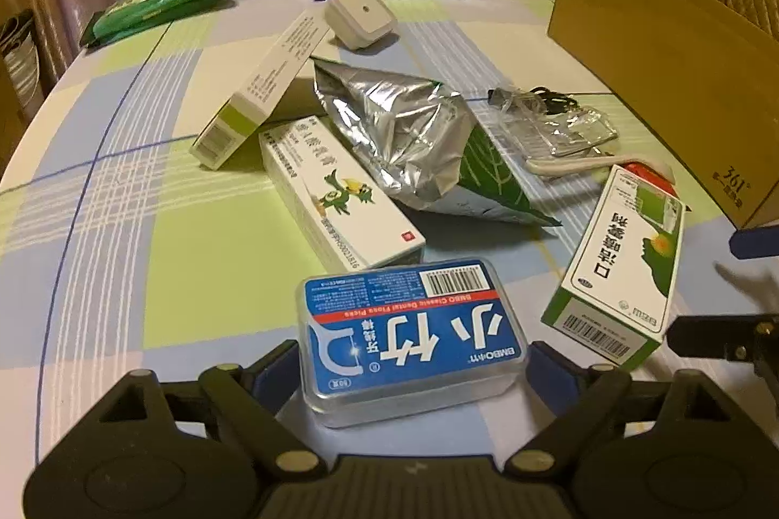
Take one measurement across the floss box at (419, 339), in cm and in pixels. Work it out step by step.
Actual span ≈ 8.1 cm
Endpoints: (299, 356), (520, 326)
Span in the image = √((520 - 299)² + (356 - 326)²) = 223 px
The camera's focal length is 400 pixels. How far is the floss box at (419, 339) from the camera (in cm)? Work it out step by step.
Depth = focal length · actual span / span in the image = 400 · 8.1 / 223 = 14.5 cm
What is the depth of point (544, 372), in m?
0.125
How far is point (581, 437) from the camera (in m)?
0.067
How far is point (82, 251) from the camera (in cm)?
18.7
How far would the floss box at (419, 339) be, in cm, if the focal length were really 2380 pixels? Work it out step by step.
Depth = focal length · actual span / span in the image = 2380 · 8.1 / 223 = 86.4 cm
